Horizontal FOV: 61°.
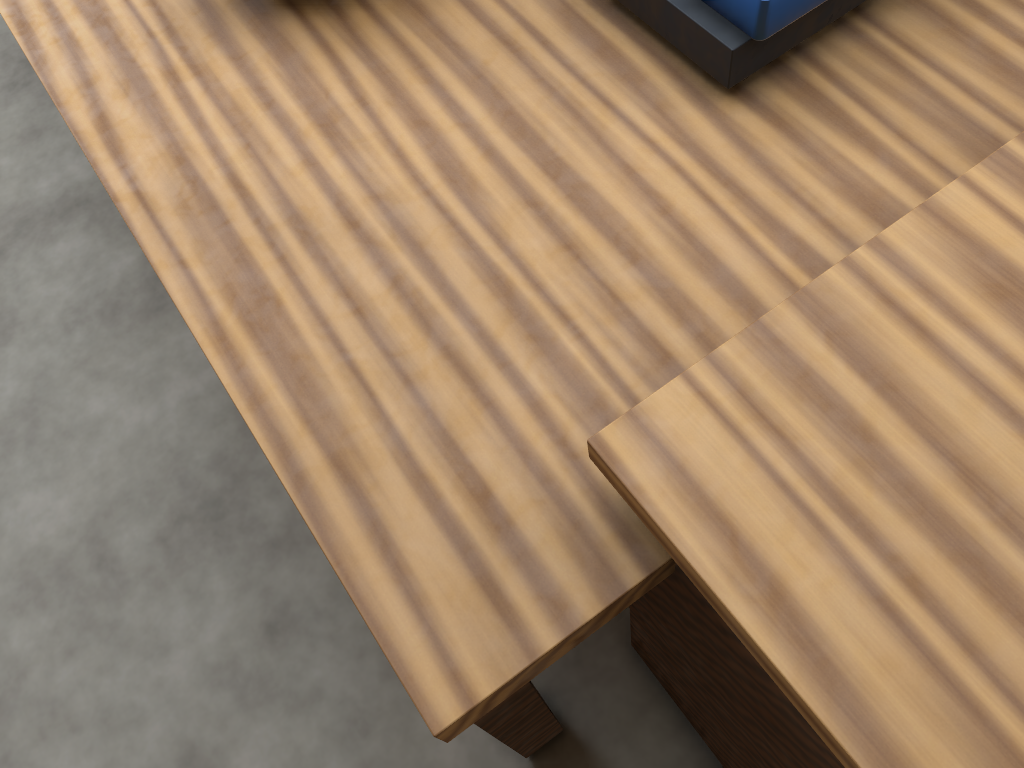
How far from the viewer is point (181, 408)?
1885 millimetres

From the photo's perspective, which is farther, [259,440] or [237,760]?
[237,760]

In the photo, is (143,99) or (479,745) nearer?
(143,99)

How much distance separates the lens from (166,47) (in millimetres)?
1245

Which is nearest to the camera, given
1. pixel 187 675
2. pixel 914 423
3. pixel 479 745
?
pixel 914 423

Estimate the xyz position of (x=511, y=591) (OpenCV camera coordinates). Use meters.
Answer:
(0.000, 0.196, 0.819)

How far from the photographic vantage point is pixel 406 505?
87.3 centimetres

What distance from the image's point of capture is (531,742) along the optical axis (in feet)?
4.503

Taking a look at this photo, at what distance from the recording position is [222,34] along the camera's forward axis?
48.89 inches

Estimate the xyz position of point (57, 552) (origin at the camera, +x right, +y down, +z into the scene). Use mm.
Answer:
(-926, 343, 1765)

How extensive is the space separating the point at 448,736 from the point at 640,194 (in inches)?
24.55

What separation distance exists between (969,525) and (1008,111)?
1.872ft

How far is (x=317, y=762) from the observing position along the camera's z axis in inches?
59.59

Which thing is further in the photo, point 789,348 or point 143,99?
point 143,99

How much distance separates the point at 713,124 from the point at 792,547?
56.8 cm

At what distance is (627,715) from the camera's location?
1.483m

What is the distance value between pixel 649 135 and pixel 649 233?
0.482ft

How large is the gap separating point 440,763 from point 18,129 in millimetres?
2021

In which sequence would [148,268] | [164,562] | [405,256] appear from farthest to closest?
1. [148,268]
2. [164,562]
3. [405,256]

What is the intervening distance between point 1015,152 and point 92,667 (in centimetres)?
169.7

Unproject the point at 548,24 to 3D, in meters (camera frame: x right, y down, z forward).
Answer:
(0.049, -0.483, 1.164)

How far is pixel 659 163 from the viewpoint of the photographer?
40.59 inches

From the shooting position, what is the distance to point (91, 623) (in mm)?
1685
